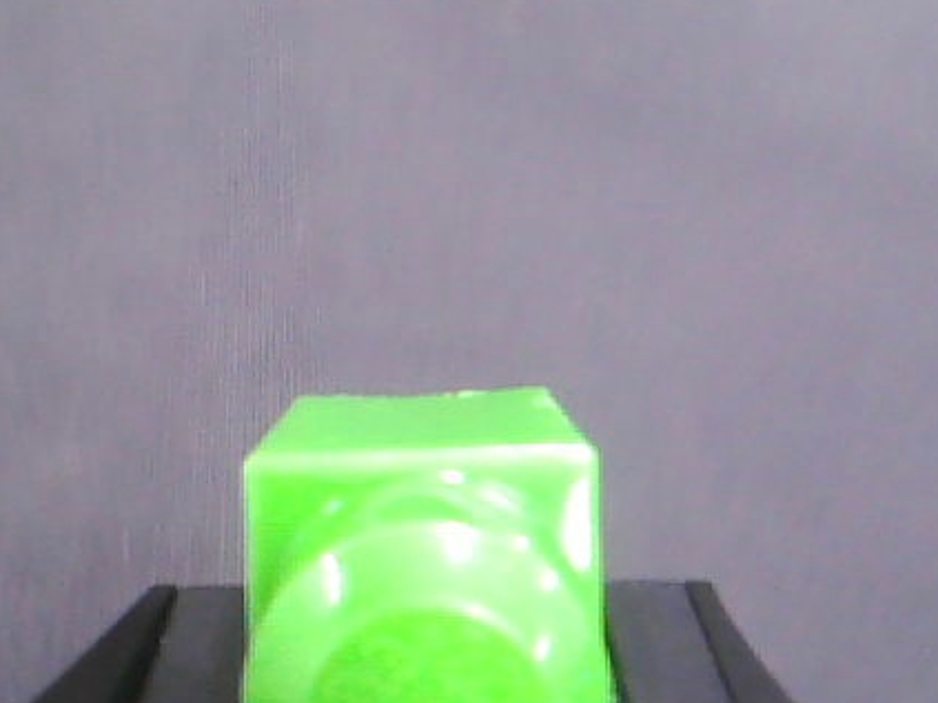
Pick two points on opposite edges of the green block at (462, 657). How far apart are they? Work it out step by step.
Real span ≈ 2.9 cm
Edge pixels: (249, 657), (606, 657)
Span in the image = 606 - 249 = 357 px
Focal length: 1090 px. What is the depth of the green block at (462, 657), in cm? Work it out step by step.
Distance = focal length * real span / span in the image = 1090 * 2.9 / 357 = 8.9 cm
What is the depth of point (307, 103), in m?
0.469
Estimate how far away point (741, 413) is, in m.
0.389
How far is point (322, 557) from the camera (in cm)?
8.9
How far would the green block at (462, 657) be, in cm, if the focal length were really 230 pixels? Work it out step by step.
Distance = focal length * real span / span in the image = 230 * 2.9 / 357 = 1.9 cm
